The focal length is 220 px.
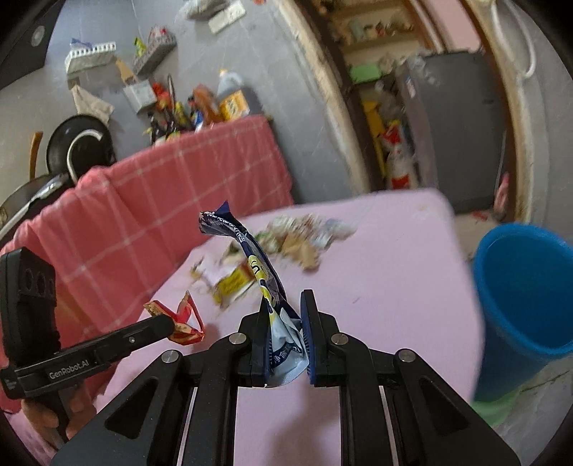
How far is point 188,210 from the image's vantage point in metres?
0.44

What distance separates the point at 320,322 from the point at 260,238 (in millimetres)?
237

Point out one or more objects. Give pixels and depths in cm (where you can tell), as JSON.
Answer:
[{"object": "pink-covered counter", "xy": [394, 258], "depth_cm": 20.1}, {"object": "blue plastic bin", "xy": [523, 290]}, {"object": "long dark-blue plastic snack bag", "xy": [250, 251], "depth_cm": 12.7}]

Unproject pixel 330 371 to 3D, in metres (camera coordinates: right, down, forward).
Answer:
(0.016, 0.045, 0.064)

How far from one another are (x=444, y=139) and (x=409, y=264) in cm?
99.3

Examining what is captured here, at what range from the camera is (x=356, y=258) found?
0.738 feet

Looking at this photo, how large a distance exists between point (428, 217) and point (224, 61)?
892 millimetres

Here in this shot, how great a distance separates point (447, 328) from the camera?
117 millimetres

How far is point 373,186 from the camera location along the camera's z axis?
0.84 meters

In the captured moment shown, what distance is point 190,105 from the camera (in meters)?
0.76

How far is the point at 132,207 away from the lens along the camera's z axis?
322 millimetres

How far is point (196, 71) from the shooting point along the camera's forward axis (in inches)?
27.61

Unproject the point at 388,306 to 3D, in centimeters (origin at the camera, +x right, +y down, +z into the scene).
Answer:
(8.3, 5.4, 15.7)

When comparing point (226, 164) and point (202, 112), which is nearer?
point (226, 164)

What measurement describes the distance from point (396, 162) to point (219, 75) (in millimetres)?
1282

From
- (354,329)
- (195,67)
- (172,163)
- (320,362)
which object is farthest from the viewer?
(195,67)

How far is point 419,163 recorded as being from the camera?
1.21 metres
